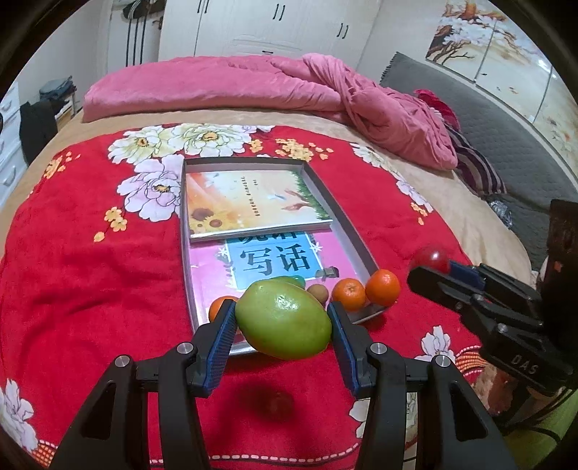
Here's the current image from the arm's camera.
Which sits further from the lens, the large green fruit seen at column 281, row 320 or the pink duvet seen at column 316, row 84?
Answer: The pink duvet
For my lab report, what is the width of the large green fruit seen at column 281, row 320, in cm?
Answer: 4.9 centimetres
